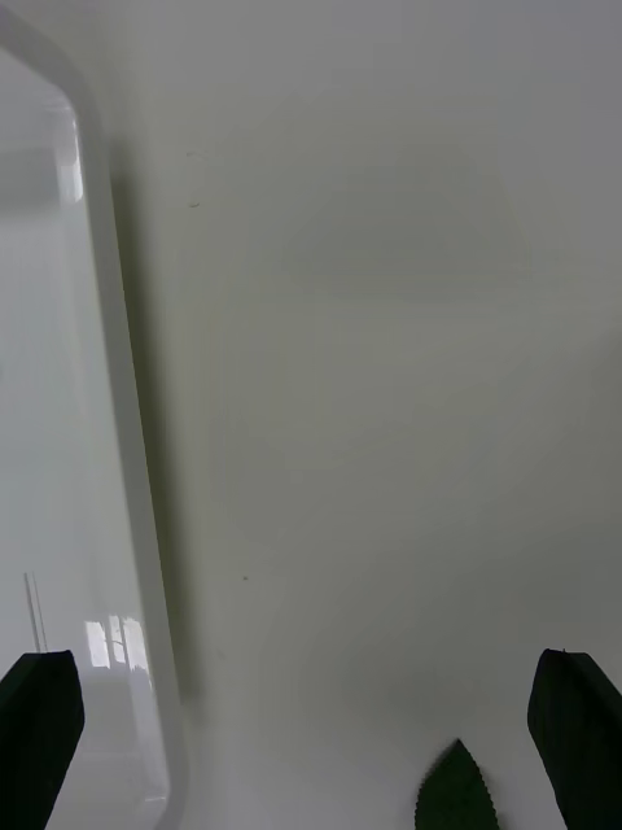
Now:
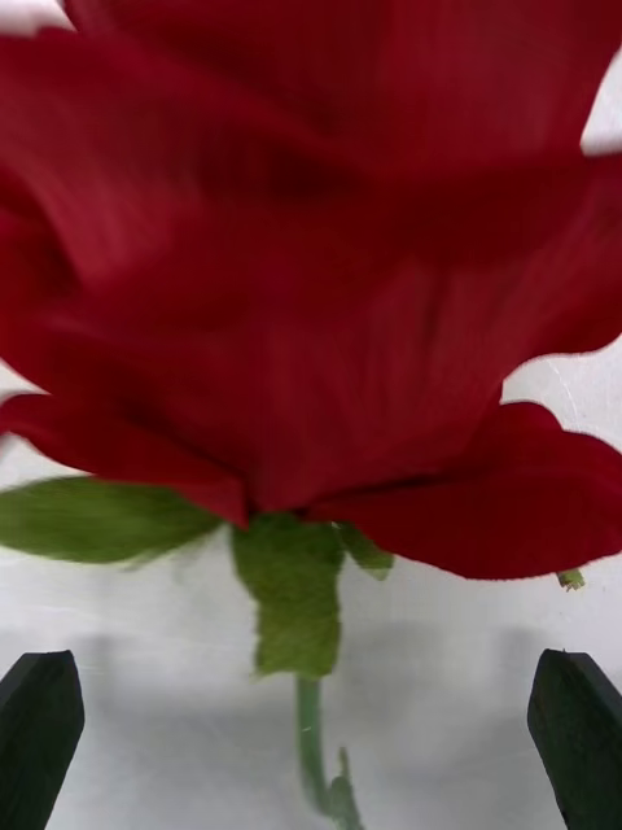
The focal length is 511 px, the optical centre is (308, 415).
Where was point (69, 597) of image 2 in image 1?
out of view
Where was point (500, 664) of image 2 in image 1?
out of view
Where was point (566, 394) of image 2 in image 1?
out of view
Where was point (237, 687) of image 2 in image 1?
out of view
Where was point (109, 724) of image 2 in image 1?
out of view
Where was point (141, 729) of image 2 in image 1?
out of view
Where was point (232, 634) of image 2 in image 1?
out of view
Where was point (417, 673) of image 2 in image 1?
out of view
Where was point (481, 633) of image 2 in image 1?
out of view
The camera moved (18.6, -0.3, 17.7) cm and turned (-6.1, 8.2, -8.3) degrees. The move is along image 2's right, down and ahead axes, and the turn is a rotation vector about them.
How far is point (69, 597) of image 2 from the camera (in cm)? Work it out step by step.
Match in image 1: out of view, so can't triangulate
Depth ≈ 11.6 cm
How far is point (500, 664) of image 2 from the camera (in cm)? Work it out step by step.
Match in image 1: out of view, so can't triangulate
Depth ≈ 13.0 cm
